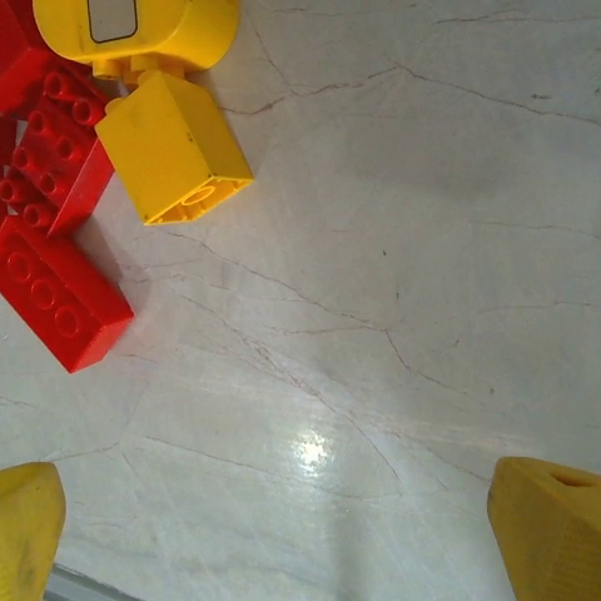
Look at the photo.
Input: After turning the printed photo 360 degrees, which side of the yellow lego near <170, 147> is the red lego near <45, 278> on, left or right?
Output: Left
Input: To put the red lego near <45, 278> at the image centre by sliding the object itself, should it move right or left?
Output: Right
